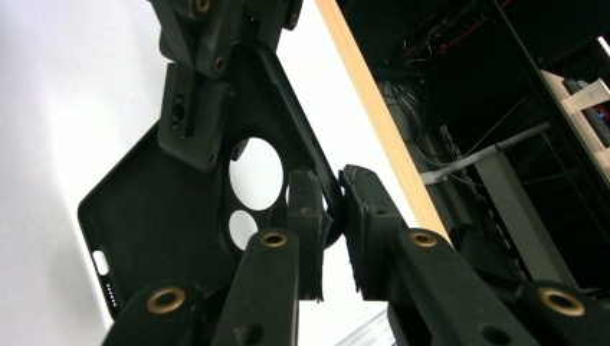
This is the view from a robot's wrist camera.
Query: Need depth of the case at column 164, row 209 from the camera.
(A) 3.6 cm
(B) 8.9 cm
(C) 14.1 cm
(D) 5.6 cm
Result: (C) 14.1 cm
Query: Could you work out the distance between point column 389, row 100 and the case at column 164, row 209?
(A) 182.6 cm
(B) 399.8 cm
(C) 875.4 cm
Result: (A) 182.6 cm
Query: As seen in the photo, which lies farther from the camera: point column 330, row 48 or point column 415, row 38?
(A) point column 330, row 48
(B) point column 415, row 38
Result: (B) point column 415, row 38
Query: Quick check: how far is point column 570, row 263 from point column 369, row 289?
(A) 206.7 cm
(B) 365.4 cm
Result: (A) 206.7 cm
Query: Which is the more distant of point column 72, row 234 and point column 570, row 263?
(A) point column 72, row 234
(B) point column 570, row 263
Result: (B) point column 570, row 263
